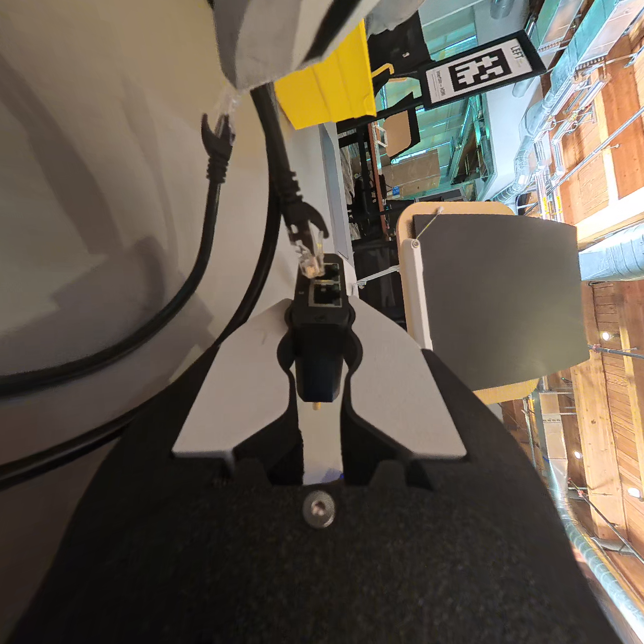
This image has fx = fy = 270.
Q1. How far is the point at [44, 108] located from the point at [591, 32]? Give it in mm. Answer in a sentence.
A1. My estimate is 4753 millimetres.

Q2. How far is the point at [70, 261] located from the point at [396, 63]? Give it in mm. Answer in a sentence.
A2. My estimate is 1399 millimetres.

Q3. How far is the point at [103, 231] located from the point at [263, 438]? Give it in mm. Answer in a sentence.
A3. My estimate is 110 millimetres.

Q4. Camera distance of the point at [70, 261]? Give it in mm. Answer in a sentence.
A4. I'd estimate 99 millimetres.

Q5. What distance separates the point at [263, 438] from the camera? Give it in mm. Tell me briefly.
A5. Roughly 67 millimetres from the viewpoint.

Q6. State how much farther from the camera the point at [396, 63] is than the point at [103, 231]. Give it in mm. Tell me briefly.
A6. Roughly 923 millimetres.

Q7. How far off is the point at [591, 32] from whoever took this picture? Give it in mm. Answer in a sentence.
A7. Its depth is about 2706 millimetres.

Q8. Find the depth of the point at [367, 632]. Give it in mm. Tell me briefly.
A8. 37 millimetres, roughly.

